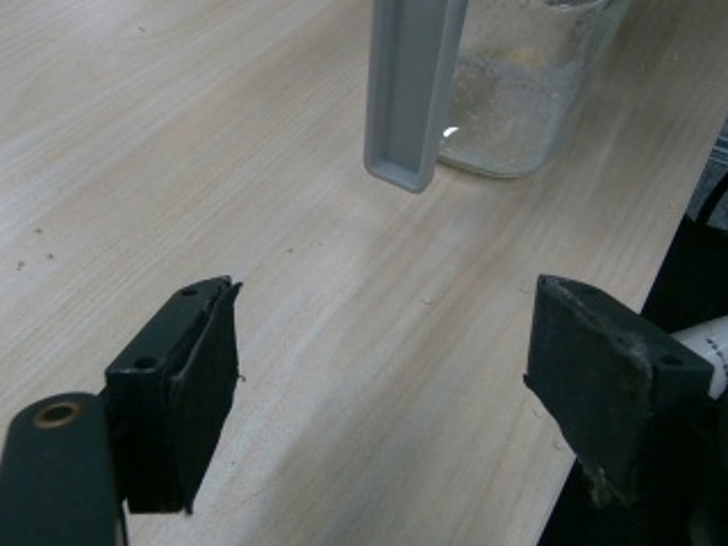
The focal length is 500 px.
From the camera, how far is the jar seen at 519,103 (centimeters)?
The distance from the camera to the jar seen at 519,103 is 16.1 cm.
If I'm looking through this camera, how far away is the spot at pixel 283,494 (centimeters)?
Seen from the camera, the spot at pixel 283,494 lies at a depth of 12.6 cm.
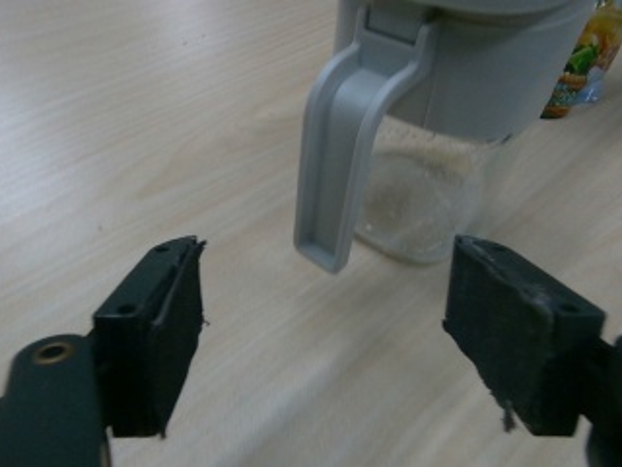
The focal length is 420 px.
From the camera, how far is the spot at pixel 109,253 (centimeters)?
The distance from the camera to the spot at pixel 109,253 is 18.8 cm.
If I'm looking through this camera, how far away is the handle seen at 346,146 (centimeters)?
Seen from the camera, the handle seen at 346,146 lies at a depth of 12.5 cm.
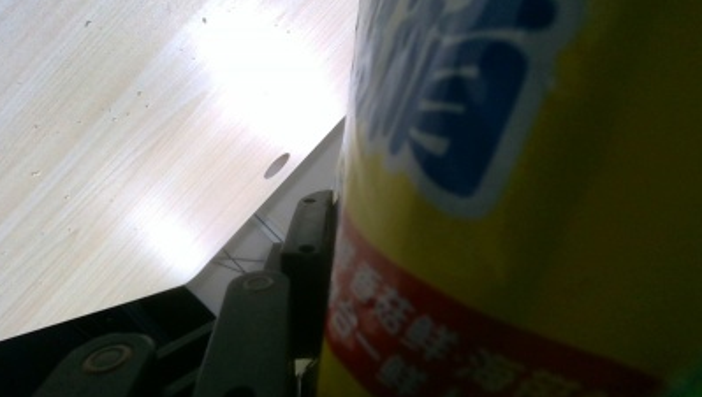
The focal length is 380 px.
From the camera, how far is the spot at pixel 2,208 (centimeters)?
The distance from the camera to the spot at pixel 2,208 is 23.7 cm.
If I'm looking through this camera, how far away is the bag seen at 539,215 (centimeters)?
Seen from the camera, the bag seen at 539,215 lies at a depth of 4.9 cm.
